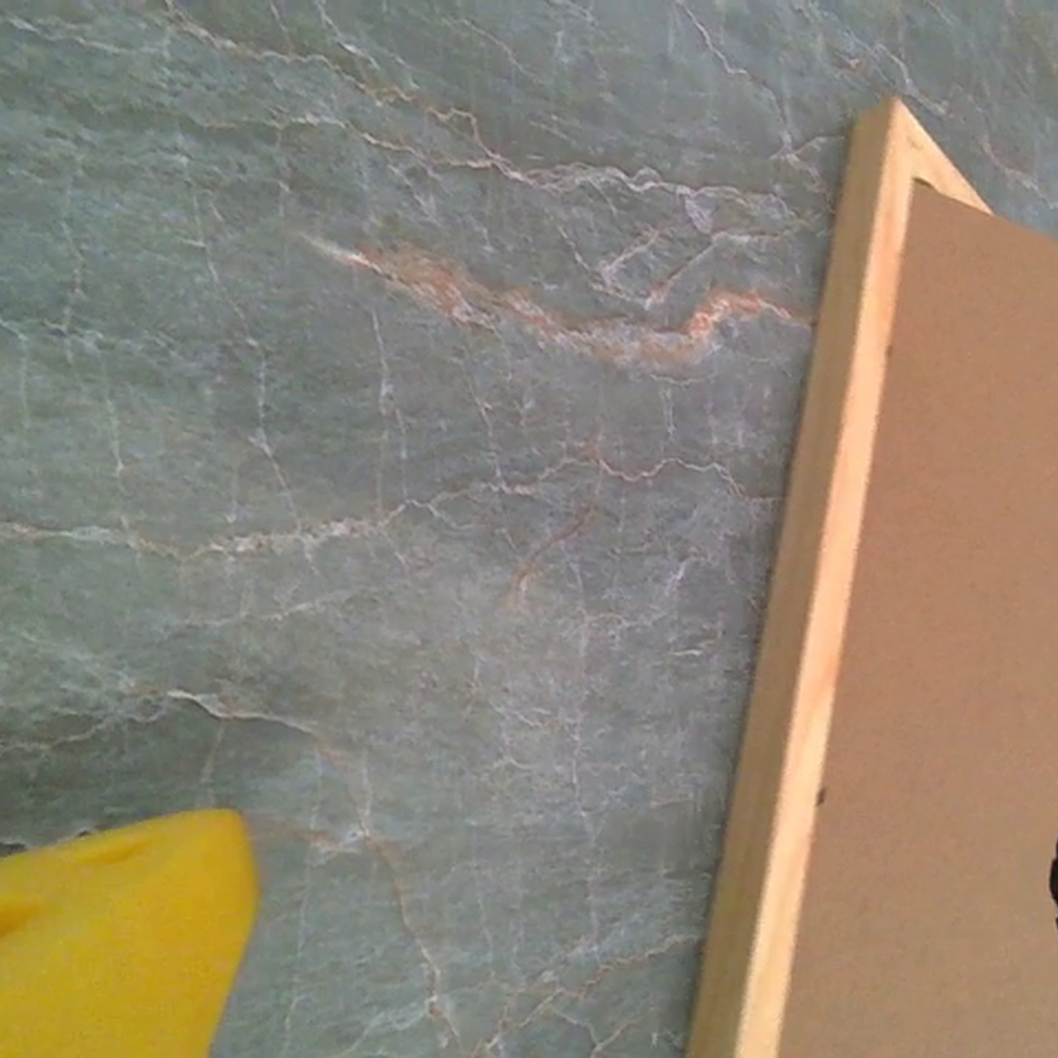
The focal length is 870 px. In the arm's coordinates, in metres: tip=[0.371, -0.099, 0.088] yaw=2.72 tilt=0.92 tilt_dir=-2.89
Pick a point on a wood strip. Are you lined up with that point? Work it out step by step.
Wood strip: at (741, 1003)
Going straight down, the gripper lands at: (337, 762)
Gap right in the picture ≈ 0.088 m
Gap up in the picture ≈ -0.065 m
Picture right, in the arm's axes = (cos(yaw), sin(yaw)) = (cos(2.72), sin(2.72)) = (-0.912, 0.409)
Picture up, in the arm's axes = (-sin(yaw), cos(yaw)) = (-0.409, -0.912)
Move = gap right × picture right + gap up × picture up = 0.088 × (-0.912, 0.409) + (-0.065) × (-0.409, -0.912) = (-0.054, 0.095) m
New position = tip + move = (0.371, -0.099) + (-0.054, 0.095) = (0.317, -0.004) m
Length of the move = √((-0.054)² + 0.095²) = 0.109 m
Lined up (within 0.02 m)? 0.109 ≥ 0.02, so no
